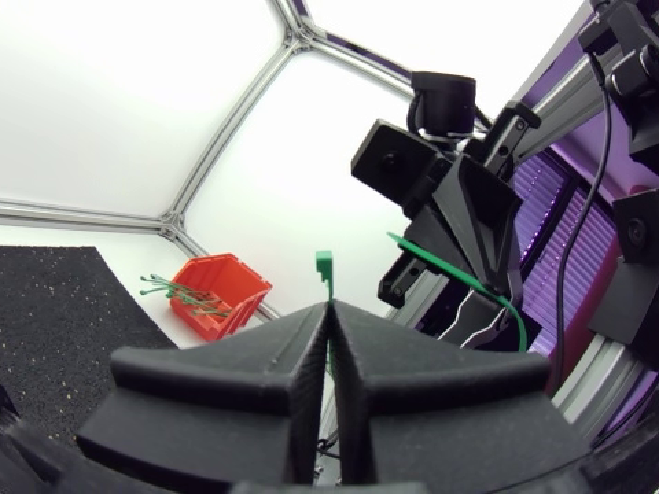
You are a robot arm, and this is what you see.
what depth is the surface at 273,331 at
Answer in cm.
Somewhere near 6.9 cm.
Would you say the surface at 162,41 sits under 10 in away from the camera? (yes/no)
no
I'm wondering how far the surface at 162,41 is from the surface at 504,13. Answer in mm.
It comes to 676 mm.
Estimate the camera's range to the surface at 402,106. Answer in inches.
I'd estimate 31.4 in.
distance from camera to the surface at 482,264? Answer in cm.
I'd say 11.5 cm.
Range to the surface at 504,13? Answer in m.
Close to 0.344 m.
